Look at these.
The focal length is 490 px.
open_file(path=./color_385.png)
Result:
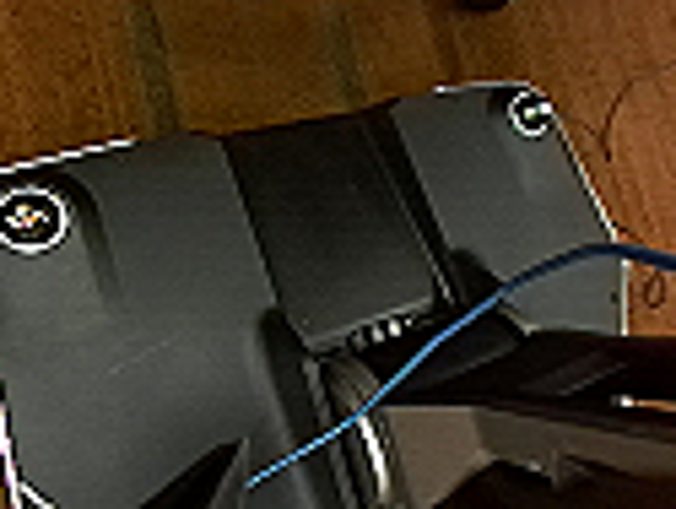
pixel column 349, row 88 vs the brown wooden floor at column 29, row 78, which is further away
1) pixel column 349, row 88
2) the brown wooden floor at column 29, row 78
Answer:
1
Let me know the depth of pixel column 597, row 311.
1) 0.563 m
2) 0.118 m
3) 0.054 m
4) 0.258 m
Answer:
1
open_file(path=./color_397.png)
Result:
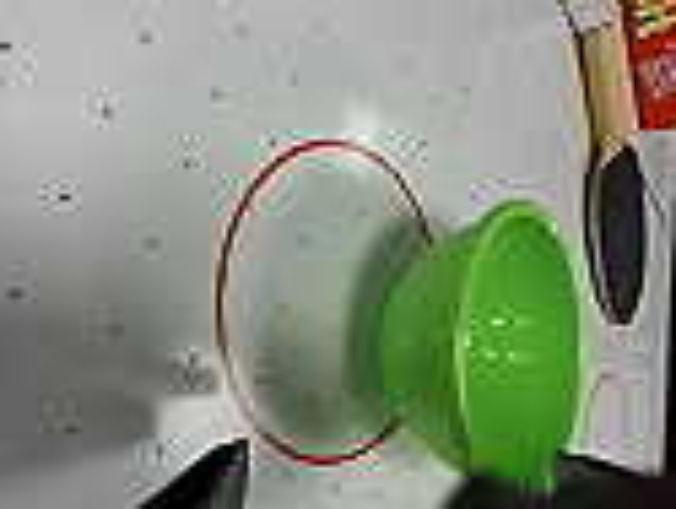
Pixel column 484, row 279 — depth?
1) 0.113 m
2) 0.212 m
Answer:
2
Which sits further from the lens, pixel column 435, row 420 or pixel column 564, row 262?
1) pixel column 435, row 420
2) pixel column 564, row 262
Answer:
2
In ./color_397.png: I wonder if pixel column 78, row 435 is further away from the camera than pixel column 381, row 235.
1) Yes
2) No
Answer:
2
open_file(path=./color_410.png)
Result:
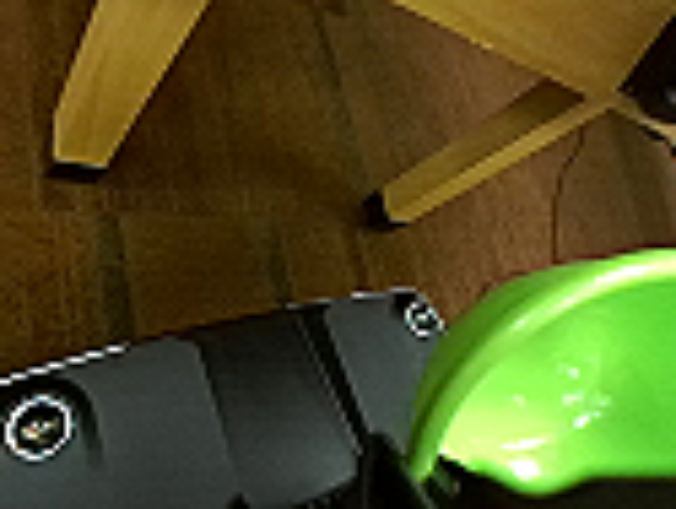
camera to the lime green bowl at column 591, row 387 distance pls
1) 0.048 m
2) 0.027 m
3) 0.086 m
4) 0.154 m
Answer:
4
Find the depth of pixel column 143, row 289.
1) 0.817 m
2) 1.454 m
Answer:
1
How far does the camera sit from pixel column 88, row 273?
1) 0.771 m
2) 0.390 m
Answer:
1
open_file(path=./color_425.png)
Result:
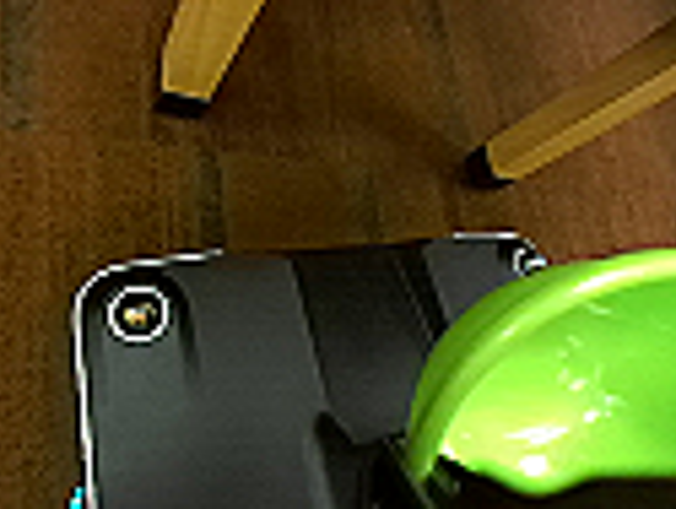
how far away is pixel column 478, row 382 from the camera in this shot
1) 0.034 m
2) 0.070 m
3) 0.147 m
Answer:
3
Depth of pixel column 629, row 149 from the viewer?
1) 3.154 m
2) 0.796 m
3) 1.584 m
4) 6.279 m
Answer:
3
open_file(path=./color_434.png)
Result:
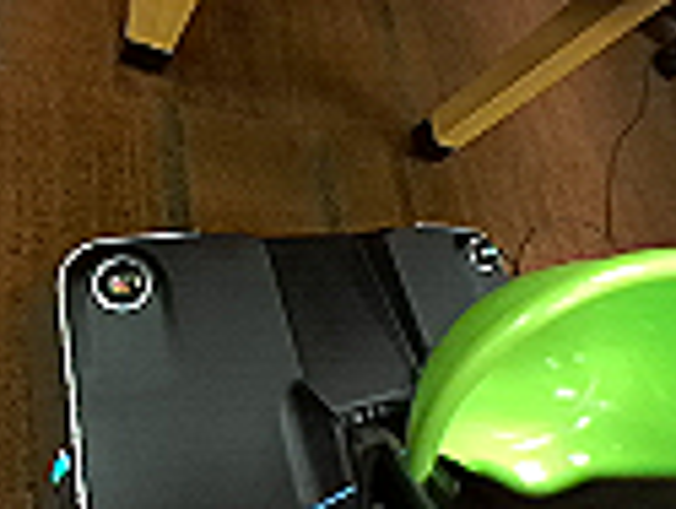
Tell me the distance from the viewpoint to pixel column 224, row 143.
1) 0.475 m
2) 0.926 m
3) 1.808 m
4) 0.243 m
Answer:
2
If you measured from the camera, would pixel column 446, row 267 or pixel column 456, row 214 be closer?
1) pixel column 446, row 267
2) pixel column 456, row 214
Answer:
1
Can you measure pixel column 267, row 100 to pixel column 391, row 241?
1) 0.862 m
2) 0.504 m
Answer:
2
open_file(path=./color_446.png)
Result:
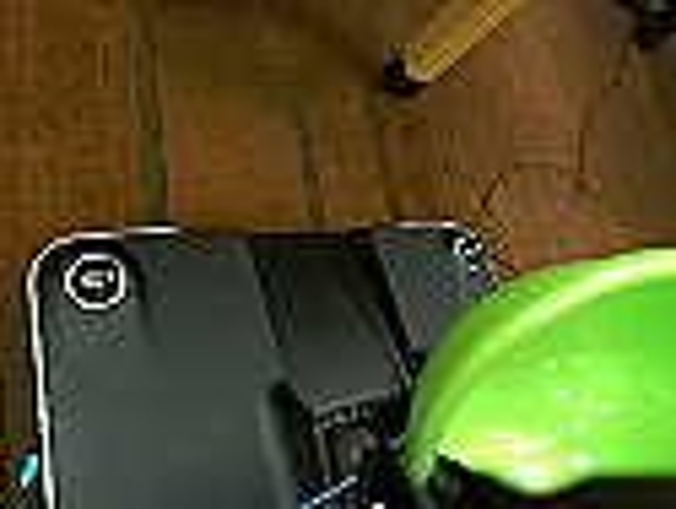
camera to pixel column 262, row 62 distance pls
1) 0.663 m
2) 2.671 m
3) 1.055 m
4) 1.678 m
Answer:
3
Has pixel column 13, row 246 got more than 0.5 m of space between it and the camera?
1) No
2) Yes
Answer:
2
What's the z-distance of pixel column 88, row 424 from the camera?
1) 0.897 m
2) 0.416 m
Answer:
2
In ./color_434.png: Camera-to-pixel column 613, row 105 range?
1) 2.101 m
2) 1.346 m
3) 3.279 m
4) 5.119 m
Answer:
1
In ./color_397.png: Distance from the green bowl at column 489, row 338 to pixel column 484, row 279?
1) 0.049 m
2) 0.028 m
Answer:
2
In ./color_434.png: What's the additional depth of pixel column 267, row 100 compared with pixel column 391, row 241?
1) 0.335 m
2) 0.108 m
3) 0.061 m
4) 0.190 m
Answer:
1
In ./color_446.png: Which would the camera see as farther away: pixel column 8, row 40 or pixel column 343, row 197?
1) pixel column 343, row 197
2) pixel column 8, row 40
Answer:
1
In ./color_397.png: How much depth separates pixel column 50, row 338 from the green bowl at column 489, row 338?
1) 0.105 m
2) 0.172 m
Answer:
1
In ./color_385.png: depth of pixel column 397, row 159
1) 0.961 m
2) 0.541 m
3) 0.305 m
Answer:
2
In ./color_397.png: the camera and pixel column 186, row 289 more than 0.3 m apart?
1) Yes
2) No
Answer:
2
